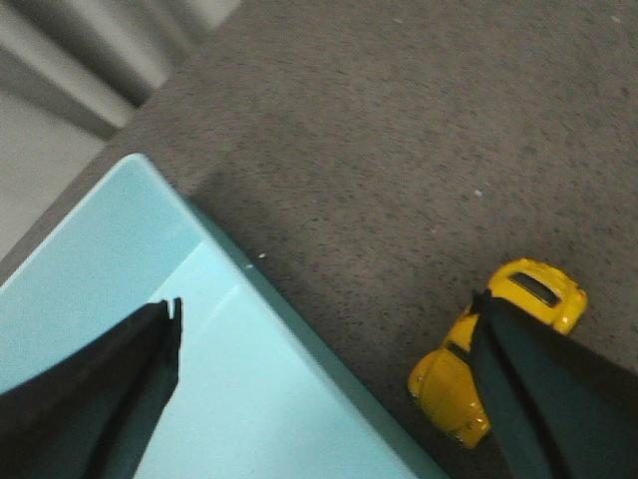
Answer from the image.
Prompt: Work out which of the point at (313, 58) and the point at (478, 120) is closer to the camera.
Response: the point at (478, 120)

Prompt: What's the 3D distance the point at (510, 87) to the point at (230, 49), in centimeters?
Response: 28.7 cm

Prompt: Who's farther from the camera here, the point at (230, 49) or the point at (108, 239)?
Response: the point at (230, 49)

